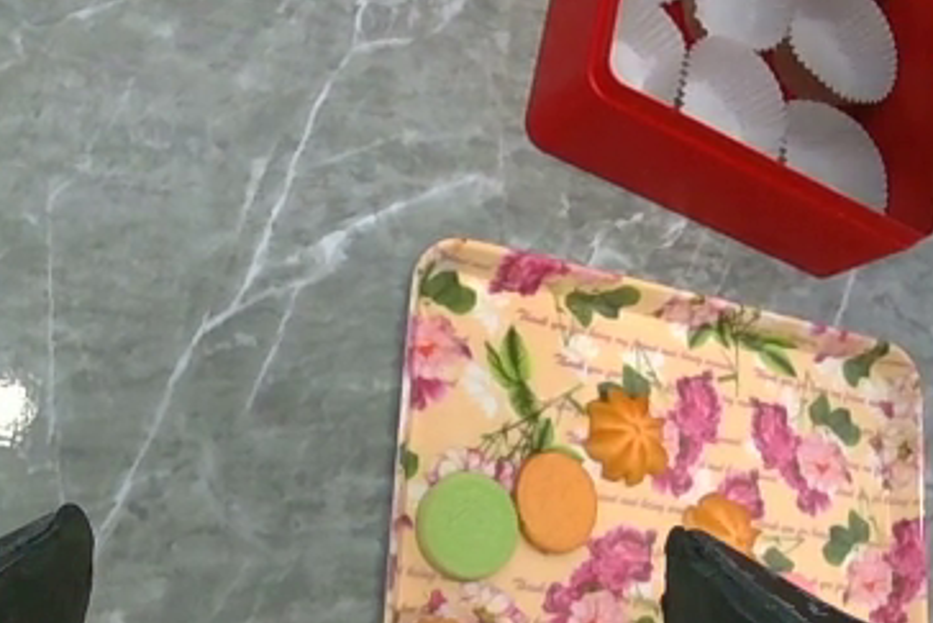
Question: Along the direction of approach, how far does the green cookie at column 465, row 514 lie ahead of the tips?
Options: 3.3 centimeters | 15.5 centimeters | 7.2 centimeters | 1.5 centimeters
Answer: 15.5 centimeters

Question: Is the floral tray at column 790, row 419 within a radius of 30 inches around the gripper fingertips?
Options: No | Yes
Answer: Yes

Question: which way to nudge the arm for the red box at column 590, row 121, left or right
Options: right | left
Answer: right

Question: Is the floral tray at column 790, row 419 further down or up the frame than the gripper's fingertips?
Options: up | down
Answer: up

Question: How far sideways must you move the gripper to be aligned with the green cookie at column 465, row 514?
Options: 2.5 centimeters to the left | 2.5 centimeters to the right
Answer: 2.5 centimeters to the right

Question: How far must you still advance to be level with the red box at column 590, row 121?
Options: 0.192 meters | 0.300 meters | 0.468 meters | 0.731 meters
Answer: 0.300 meters

